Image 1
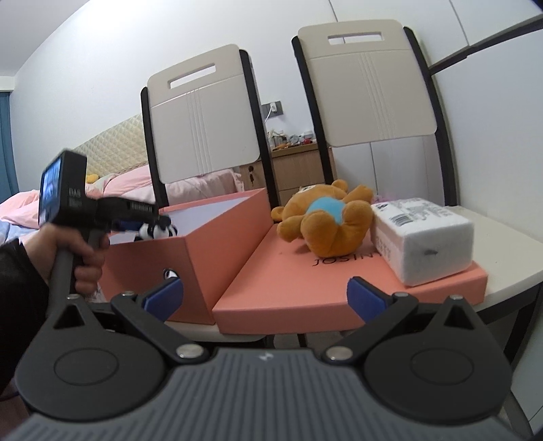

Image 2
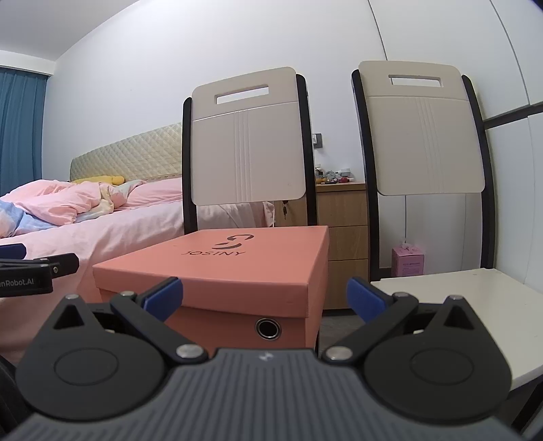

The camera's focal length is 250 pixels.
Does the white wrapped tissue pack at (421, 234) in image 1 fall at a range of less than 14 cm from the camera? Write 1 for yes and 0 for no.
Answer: 0
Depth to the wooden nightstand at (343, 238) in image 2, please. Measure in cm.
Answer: 100.5 cm
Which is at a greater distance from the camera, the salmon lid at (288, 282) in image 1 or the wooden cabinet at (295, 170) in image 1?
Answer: The wooden cabinet
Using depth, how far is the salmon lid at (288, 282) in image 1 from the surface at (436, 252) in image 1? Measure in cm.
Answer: 17.0 cm
